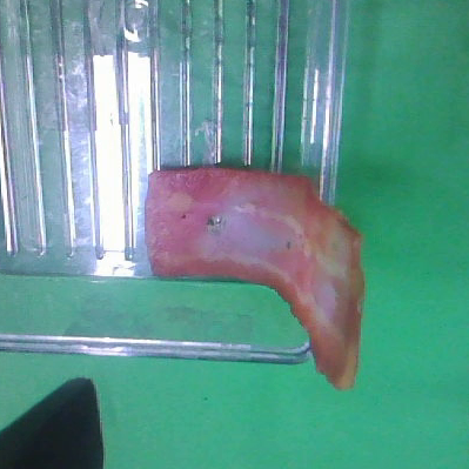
What's the distance from my viewpoint to the bacon at [256, 227]? -> 21.4cm.
In the wrist camera image, what side-to-side and up-down translation aligns the tool tip with the bacon at [256, 227]? -> 0.6cm left; 0.7cm up.
